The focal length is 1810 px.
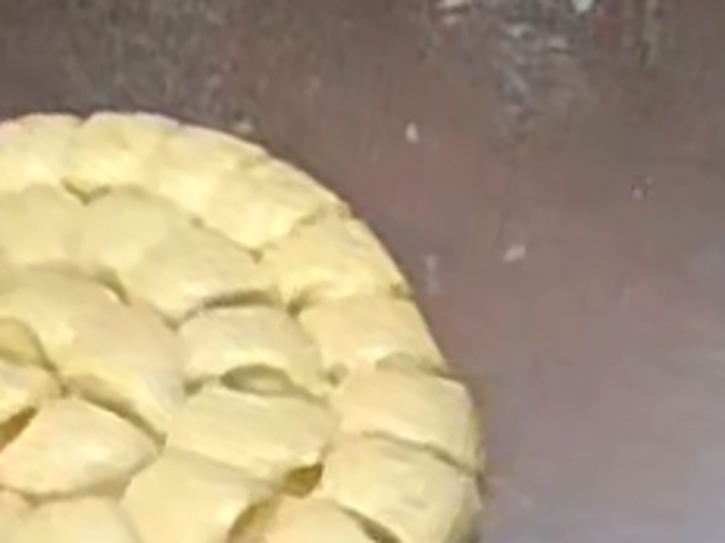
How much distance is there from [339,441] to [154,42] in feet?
0.952

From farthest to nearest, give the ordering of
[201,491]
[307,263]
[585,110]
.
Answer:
[585,110] → [307,263] → [201,491]

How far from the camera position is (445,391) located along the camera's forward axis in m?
0.723

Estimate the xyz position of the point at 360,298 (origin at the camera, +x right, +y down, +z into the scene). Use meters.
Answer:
(-0.001, 0.011, 0.758)

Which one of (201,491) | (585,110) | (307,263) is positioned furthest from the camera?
(585,110)

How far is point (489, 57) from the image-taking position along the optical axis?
92.6 cm

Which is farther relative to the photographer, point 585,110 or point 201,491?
point 585,110

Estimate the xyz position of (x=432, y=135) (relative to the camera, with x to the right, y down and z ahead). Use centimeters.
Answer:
(3.4, -6.6, 88.2)

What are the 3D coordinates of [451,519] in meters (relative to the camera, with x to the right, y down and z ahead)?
(0.034, 0.094, 0.685)

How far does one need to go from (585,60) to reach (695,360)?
0.774ft

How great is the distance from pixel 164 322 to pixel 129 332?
0.048ft

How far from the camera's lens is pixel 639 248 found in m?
0.799

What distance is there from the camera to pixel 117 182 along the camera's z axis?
0.817 meters

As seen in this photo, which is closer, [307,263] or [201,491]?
[201,491]

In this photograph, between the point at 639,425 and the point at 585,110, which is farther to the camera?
the point at 585,110

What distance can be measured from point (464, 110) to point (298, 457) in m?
0.261

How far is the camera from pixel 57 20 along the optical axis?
91.1cm

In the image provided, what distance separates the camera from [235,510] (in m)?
0.689

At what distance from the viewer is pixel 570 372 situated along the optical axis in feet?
2.446

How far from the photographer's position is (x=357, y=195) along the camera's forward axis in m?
0.841

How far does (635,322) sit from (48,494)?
0.253 metres

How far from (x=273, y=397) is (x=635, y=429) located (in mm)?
146

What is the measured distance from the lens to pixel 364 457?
0.695 metres
